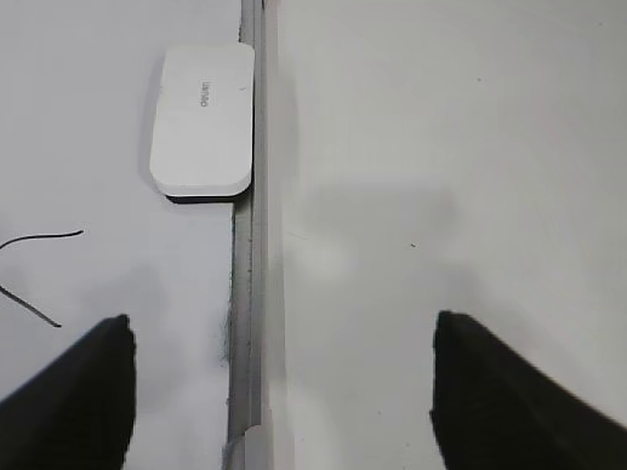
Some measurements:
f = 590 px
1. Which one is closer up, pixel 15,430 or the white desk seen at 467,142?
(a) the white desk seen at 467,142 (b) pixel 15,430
b
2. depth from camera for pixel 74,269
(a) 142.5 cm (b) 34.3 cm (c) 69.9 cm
b
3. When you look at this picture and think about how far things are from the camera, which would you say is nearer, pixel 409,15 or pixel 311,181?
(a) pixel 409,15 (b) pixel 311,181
b
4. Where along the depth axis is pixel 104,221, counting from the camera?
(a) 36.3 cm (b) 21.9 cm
a
